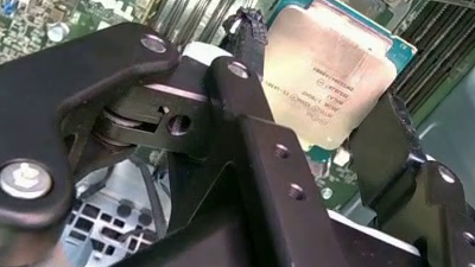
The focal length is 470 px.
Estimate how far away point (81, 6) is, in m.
0.258
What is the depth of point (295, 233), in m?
0.071
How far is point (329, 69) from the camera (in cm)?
15.0
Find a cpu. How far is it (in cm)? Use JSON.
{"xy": [336, 62], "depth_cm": 14.9}
